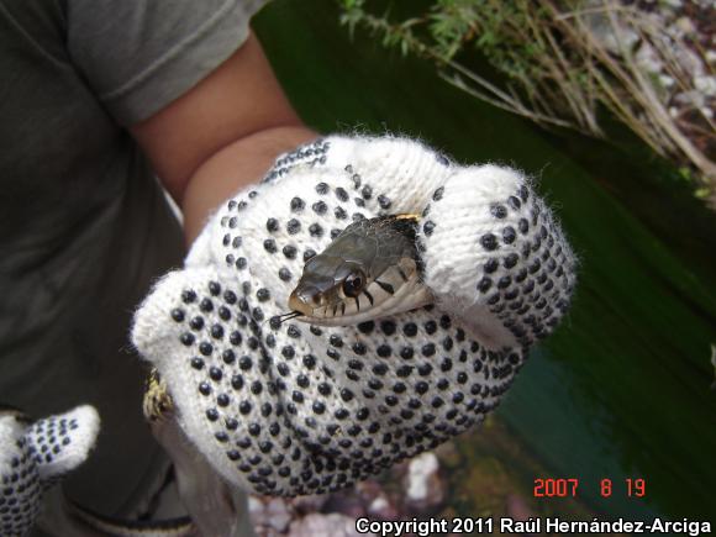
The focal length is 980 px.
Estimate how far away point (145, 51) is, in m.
0.31
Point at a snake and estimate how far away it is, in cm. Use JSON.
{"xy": [363, 274], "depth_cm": 25.0}
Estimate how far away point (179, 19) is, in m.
0.32
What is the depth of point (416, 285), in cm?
25.6
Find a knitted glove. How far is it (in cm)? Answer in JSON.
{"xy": [362, 367], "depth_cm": 25.9}
